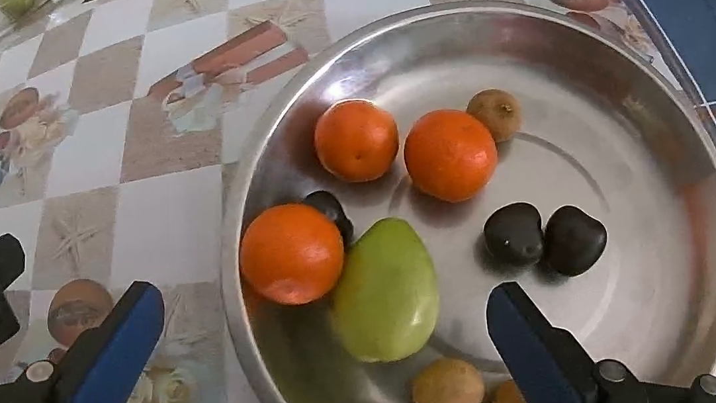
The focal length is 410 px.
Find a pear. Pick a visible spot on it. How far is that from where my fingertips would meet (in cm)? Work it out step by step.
Where the fingertips would meet: pixel (325, 284), depth ≈ 12.9 cm
Pear: pixel (386, 299), depth ≈ 13.2 cm
Forward = object depth - fingertip depth = 13.2 - 12.9 = 0.3 cm
Right of the fingertips ≈ 2.1 cm
Down from the fingertips ≈ 0.7 cm
Straight-line distance = √(forward² + right² + down²) = √(0.3² + 2.1² + 0.7²) = 2.2 cm
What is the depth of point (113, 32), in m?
0.28
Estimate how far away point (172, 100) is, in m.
0.24
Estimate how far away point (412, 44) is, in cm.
19.5
